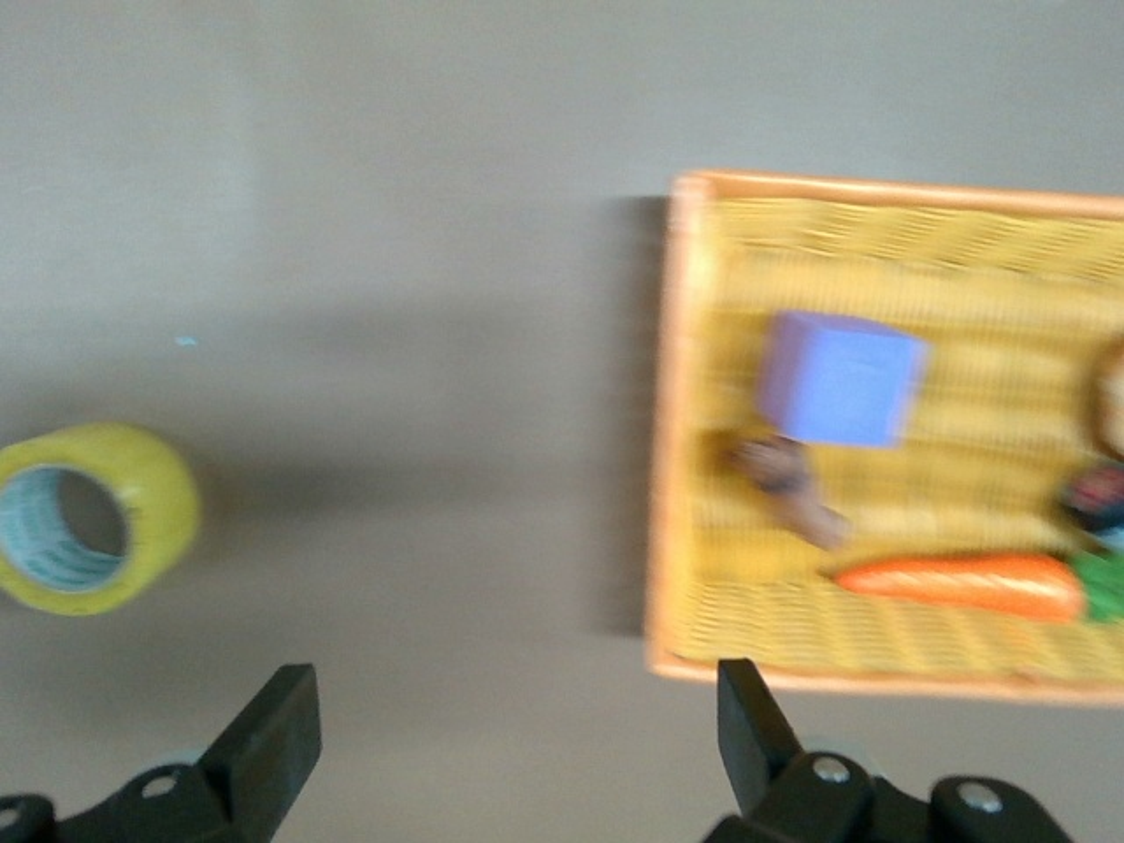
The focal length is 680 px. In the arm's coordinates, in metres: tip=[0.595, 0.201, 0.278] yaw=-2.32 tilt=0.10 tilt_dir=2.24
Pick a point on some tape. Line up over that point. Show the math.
Tape: pixel (57, 575)
Going straight down, the gripper lands at: (551, 428)
Error right in the picture ≈ -0.304 m
Error up in the picture ≈ -0.083 m
Picture right, in the arm's axes = (cos(yaw), sin(yaw)) = (cos(-2.32), sin(-2.32)) = (-0.681, -0.732)
Picture up, in the arm's axes = (-sin(yaw), cos(yaw)) = (0.732, -0.681)
Move = error right · picture right + error up · picture up = -0.304 · (-0.681, -0.732) + (-0.083) · (0.732, -0.681) = (0.146, 0.279) m
Target = tip + move = (0.595, 0.201) + (0.146, 0.279) = (0.741, 0.480) m
Length of the move = √(0.146² + 0.279²) = 0.315 m
Lined up before moving (within 0.02 m)? 0.315 ≥ 0.02, so no
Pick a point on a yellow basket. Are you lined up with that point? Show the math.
Yellow basket: pixel (1005, 280)
Going straight down, the gripper lands at: (551, 428)
Error right in the picture ≈ 0.272 m
Error up in the picture ≈ 0.089 m
Picture right, in the arm's axes = (cos(yaw), sin(yaw)) = (cos(-2.32), sin(-2.32)) = (-0.681, -0.732)
Picture up, in the arm's axes = (-sin(yaw), cos(yaw)) = (0.732, -0.681)
Move = error right · picture right + error up · picture up = 0.272 · (-0.681, -0.732) + 0.089 · (0.732, -0.681) = (-0.120, -0.260) m
Target = tip + move = (0.595, 0.201) + (-0.120, -0.260) = (0.475, -0.059) m
Length of the move = √((-0.120)² + (-0.260)²) = 0.286 m
Lined up (within 0.02 m)? 0.286 ≥ 0.02, so no
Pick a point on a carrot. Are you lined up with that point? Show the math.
Carrot: pixel (1037, 587)
Going straight down, the gripper lands at: (551, 428)
Error right in the picture ≈ 0.300 m
Error up in the picture ≈ -0.096 m
Picture right, in the arm's axes = (cos(yaw), sin(yaw)) = (cos(-2.32), sin(-2.32)) = (-0.681, -0.732)
Picture up, in the arm's axes = (-sin(yaw), cos(yaw)) = (0.732, -0.681)
Move = error right · picture right + error up · picture up = 0.300 · (-0.681, -0.732) + (-0.096) · (0.732, -0.681) = (-0.275, -0.154) m
Target = tip + move = (0.595, 0.201) + (-0.275, -0.154) = (0.320, 0.047) m
Length of the move = √((-0.275)² + (-0.154)²) = 0.315 m
Lined up (within 0.02 m)? 0.315 ≥ 0.02, so no
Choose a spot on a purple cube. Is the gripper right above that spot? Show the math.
Purple cube: pixel (840, 376)
Going straight down, the gripper lands at: (551, 428)
Error right in the picture ≈ 0.156 m
Error up in the picture ≈ 0.040 m
Picture right, in the arm's axes = (cos(yaw), sin(yaw)) = (cos(-2.32), sin(-2.32)) = (-0.681, -0.732)
Picture up, in the arm's axes = (-sin(yaw), cos(yaw)) = (0.732, -0.681)
Move = error right · picture right + error up · picture up = 0.156 · (-0.681, -0.732) + 0.040 · (0.732, -0.681) = (-0.077, -0.141) m
Target = tip + move = (0.595, 0.201) + (-0.077, -0.141) = (0.518, 0.060) m
Length of the move = √((-0.077)² + (-0.141)²) = 0.161 m
Lined up (within 0.02 m)? 0.161 ≥ 0.02, so no
